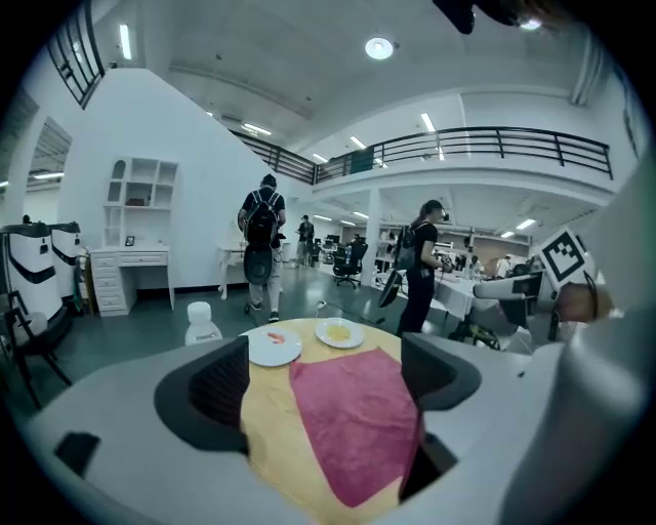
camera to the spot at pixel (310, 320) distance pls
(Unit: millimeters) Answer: 516 millimeters.
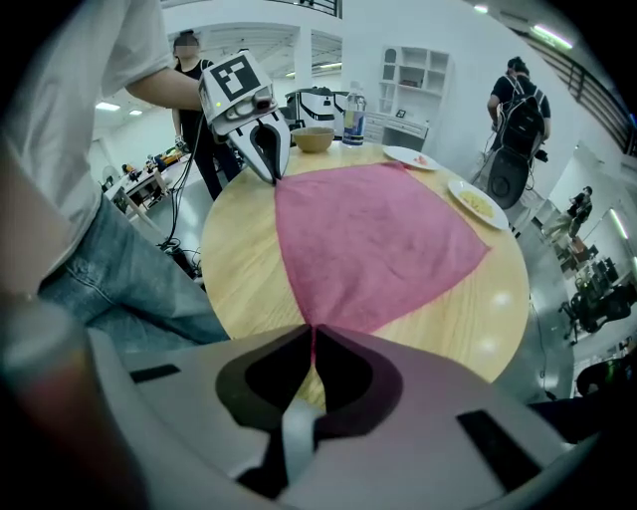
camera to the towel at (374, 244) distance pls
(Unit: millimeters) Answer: 161 millimeters.
